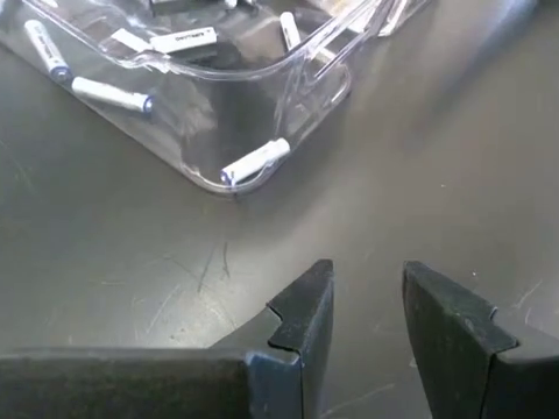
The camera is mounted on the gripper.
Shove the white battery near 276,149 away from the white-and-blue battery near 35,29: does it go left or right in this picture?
Right.
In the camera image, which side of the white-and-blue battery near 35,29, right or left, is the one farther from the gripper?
Left.
